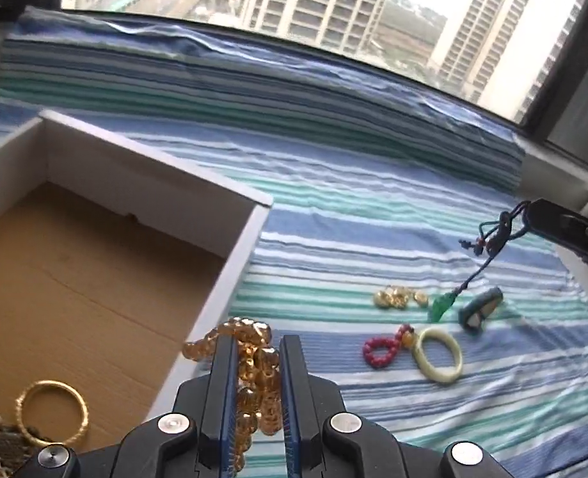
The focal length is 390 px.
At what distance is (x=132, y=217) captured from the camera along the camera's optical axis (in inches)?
17.91

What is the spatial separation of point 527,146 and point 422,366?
0.82 meters

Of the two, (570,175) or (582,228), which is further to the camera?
(570,175)

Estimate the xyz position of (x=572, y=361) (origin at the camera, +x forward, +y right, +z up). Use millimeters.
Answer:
(557, 509, -214)

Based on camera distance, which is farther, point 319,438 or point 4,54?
point 4,54

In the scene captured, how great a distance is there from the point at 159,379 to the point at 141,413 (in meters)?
0.04

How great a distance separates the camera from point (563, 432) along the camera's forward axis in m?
0.44

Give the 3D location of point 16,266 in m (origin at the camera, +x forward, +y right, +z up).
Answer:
(0.351, -0.300, -0.029)

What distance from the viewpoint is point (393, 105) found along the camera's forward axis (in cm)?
75.6

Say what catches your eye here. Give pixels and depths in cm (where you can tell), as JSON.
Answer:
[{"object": "gold bangle", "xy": [52, 410]}, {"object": "striped cloth", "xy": [356, 217], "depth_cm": 61.9}, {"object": "amber beads", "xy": [252, 386], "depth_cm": 12.0}, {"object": "pale bangle", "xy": [437, 356]}, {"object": "green pendant", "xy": [442, 304], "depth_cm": 52.4}, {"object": "dark ornament", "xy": [5, 445], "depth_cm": 22.0}]

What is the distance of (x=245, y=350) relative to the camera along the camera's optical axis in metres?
0.12

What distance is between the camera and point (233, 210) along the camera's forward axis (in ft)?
1.37

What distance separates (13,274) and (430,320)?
0.52 metres

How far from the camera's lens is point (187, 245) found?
0.46m

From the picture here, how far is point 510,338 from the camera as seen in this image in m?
0.54

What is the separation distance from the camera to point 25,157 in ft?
1.27

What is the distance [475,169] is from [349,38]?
1.405 ft
